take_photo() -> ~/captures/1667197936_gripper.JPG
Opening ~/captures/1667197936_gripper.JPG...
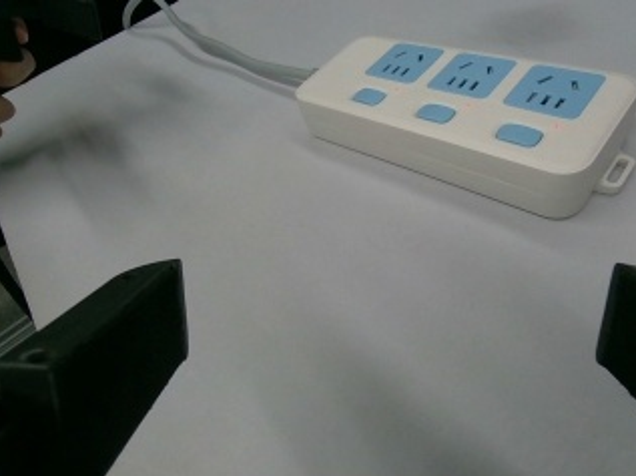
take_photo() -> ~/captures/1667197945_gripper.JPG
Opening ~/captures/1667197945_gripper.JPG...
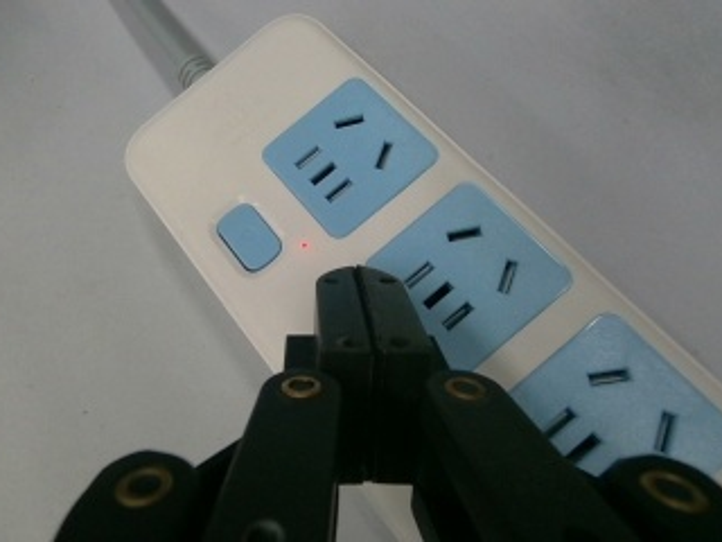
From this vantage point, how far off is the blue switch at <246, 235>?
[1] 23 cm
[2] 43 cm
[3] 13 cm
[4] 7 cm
3
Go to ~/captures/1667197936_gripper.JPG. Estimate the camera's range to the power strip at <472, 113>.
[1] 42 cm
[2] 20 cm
2
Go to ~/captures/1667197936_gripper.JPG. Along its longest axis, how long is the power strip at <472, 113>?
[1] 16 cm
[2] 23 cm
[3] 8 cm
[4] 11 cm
1
